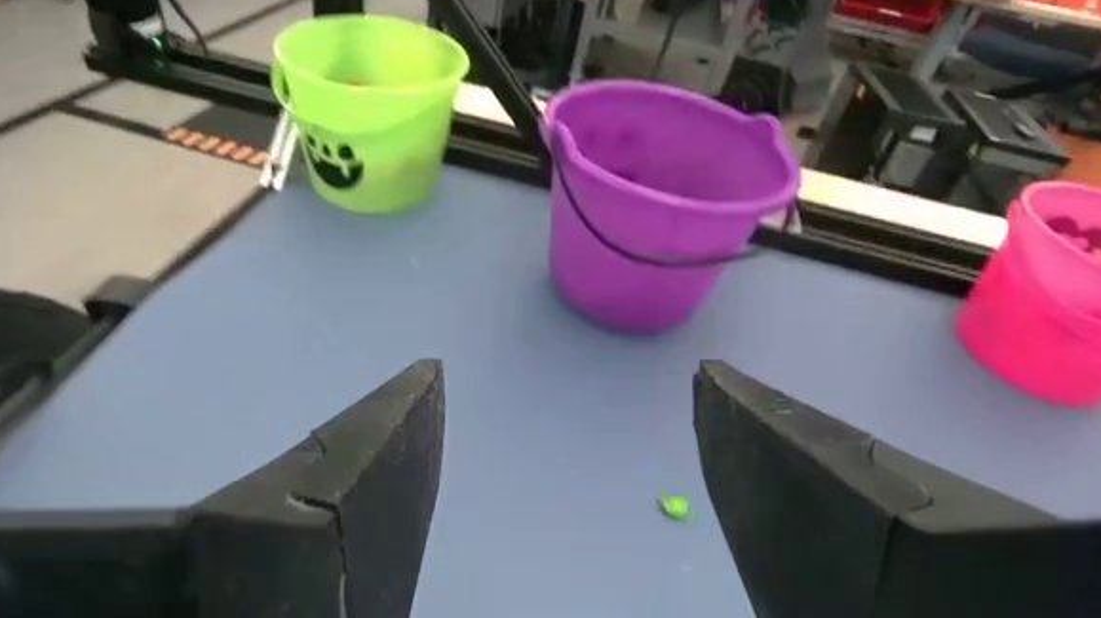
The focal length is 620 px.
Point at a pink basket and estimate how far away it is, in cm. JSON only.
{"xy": [1039, 312], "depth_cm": 42.7}
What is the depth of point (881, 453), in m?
0.07
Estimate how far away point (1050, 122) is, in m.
2.31
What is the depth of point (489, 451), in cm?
35.2
